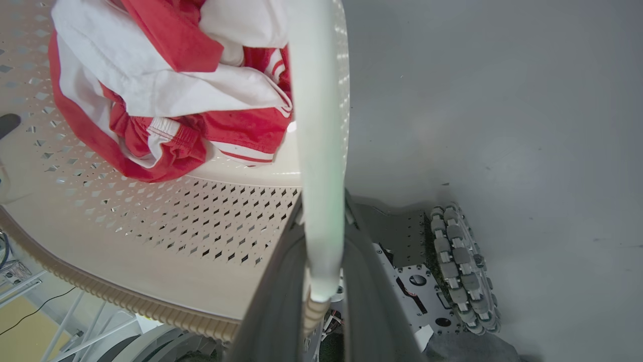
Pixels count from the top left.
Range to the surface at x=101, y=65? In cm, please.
Somewhere near 18.4 centimeters.
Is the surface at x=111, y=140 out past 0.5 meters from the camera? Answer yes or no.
no
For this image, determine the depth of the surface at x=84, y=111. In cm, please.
Maybe 22.8 centimeters.
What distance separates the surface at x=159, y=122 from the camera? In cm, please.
About 22.1 centimeters from the camera.
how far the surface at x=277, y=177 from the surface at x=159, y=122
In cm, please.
Best guess: 11.6 centimeters.
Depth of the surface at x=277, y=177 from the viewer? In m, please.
It's roughly 0.252 meters from the lens.
